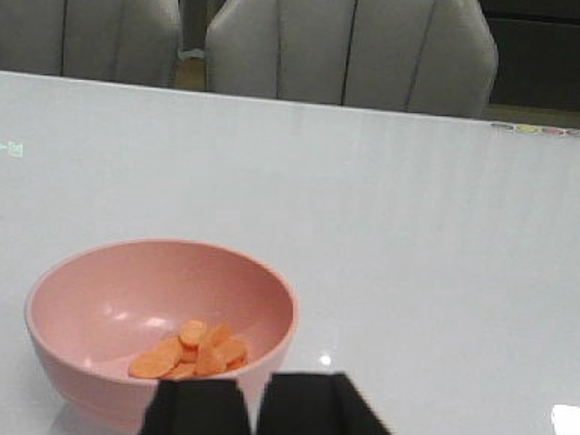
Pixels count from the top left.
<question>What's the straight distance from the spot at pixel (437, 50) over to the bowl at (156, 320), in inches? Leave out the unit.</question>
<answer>36.2</answer>
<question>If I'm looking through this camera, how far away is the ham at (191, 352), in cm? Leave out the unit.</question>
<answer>40.3</answer>
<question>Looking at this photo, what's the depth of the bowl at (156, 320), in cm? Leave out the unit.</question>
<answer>42.3</answer>
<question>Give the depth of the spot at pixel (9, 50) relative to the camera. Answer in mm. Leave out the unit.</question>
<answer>1330</answer>
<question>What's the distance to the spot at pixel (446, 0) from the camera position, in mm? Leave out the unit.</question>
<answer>1218</answer>
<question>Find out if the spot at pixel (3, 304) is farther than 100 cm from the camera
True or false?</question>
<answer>false</answer>
